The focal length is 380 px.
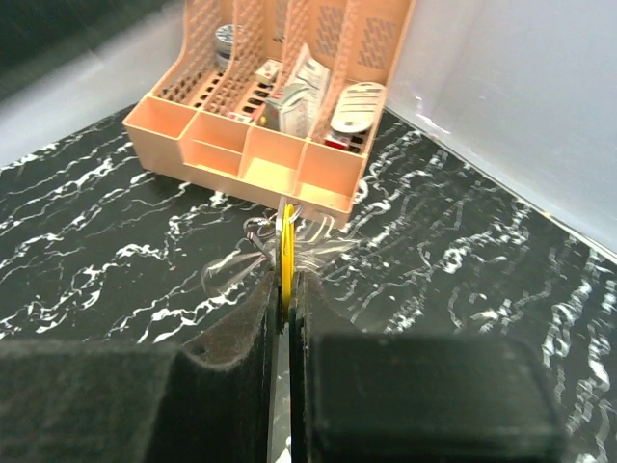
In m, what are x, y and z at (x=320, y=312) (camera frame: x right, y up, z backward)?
(0.003, -0.020, -0.100)

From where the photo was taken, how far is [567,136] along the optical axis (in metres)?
0.537

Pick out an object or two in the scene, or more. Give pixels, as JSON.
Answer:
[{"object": "thin silvery keyring", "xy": [258, 234]}, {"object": "yellow key", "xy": [286, 253]}]

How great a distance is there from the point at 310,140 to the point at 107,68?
14.85 inches

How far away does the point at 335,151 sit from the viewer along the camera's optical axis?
0.511m

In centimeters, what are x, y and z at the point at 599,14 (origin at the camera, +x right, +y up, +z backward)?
(34.1, 25.9, -44.3)

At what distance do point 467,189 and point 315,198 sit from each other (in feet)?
0.813

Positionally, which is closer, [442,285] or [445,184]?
[442,285]

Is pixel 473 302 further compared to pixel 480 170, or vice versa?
pixel 480 170

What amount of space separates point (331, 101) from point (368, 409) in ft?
2.029

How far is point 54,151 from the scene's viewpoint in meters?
0.585

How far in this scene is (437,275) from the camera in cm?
52.0

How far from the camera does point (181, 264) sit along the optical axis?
499mm

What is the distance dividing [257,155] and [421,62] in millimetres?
323

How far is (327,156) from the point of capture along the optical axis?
521mm

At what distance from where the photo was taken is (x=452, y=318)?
1.600 ft

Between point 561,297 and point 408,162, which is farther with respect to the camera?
point 408,162

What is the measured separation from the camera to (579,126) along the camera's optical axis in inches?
20.41
